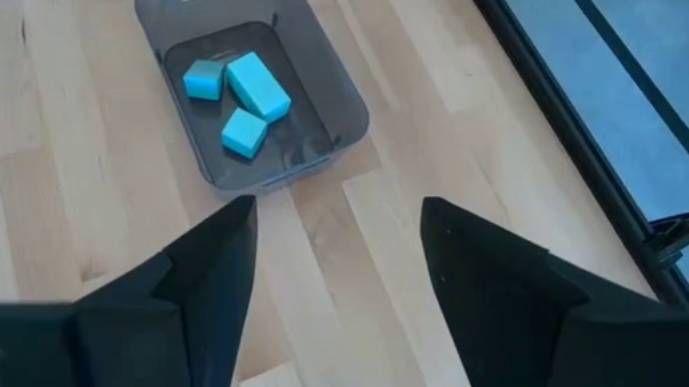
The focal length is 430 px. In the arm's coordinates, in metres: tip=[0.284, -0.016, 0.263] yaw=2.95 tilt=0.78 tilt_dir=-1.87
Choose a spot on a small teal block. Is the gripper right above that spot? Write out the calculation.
Small teal block: pixel (245, 132)
Where the gripper would land: (272, 300)
Offset right in the picture ≈ -0.029 m
Offset up in the picture ≈ 0.137 m
Picture right, in the arm's axes = (cos(yaw), sin(yaw)) = (cos(2.95), sin(2.95)) = (-0.982, 0.190)
Picture up, in the arm's axes = (-sin(yaw), cos(yaw)) = (-0.190, -0.982)
Move = offset right · picture right + offset up · picture up = -0.029 · (-0.982, 0.190) + 0.137 · (-0.190, -0.982) = (0.002, -0.140) m
Goal = tip + move = (0.284, -0.016) + (0.002, -0.140) = (0.286, -0.156) m
Distance to move = √(0.002² + (-0.140)²) = 0.140 m
Lined up (within 0.02 m)? 0.140 ≥ 0.02, so no
